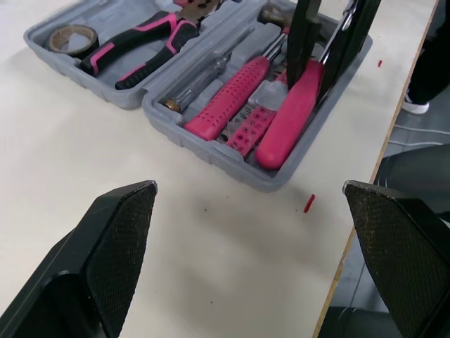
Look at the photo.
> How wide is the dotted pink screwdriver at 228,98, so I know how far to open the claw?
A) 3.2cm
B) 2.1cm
B
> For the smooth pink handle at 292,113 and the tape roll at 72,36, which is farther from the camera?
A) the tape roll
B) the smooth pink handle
A
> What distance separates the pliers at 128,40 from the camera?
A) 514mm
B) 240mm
B
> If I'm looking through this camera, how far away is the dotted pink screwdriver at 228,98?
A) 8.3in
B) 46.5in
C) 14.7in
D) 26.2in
A
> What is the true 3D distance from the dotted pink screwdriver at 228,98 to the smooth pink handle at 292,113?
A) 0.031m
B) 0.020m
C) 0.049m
C
